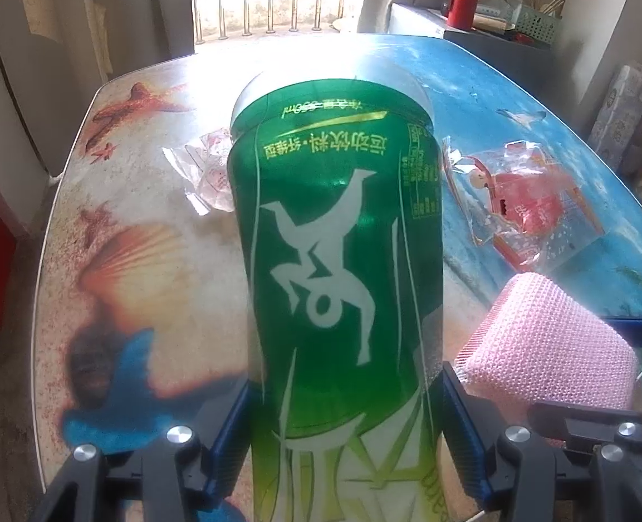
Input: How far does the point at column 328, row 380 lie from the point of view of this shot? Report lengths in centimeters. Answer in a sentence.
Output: The distance between the lens and the point at column 328, row 380 is 7.6 centimeters.
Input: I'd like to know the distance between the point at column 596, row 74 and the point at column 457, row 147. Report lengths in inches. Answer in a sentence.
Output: The distance from the point at column 596, row 74 to the point at column 457, row 147 is 49.6 inches.
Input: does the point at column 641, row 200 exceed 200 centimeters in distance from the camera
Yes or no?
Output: no
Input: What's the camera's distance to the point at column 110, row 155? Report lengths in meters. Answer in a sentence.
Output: The depth of the point at column 110, row 155 is 0.269 meters.
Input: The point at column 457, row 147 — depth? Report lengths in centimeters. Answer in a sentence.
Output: The camera sees the point at column 457, row 147 at a depth of 28.3 centimeters.
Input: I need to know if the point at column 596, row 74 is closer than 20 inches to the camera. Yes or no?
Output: no
